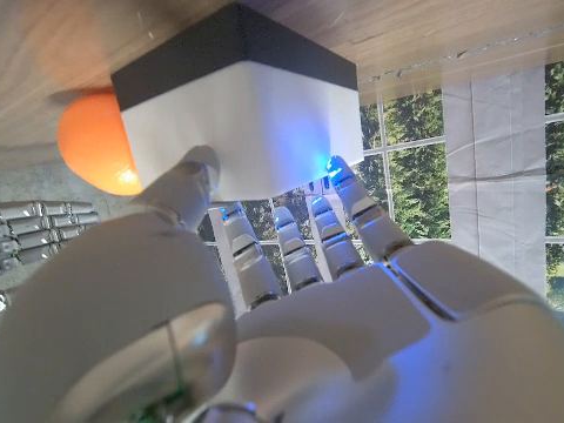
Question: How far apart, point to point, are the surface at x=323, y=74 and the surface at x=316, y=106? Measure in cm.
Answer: approximately 2.6 cm

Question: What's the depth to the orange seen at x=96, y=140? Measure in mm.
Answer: approximately 201 mm

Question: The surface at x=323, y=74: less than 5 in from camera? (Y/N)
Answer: N

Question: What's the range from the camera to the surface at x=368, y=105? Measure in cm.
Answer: approximately 55.2 cm

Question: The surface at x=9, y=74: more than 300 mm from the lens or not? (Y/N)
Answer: N

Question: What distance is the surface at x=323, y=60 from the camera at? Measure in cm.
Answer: approximately 18.1 cm

